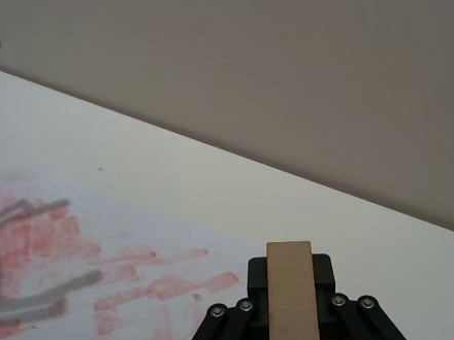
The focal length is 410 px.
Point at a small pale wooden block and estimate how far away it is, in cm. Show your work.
Pixel: (292, 293)
Opposite edges: (268, 297), (314, 295)
Size in pixels = sqrt((314 - 268)^2 + (297 - 295)^2) = 46 px
Physical size: about 1.6 cm
Depth = focal length * physical size / size in pixels = 410 * 1.6 / 46 = 14.3 cm
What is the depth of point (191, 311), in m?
0.27
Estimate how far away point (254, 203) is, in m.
0.35
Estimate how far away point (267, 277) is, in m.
0.15
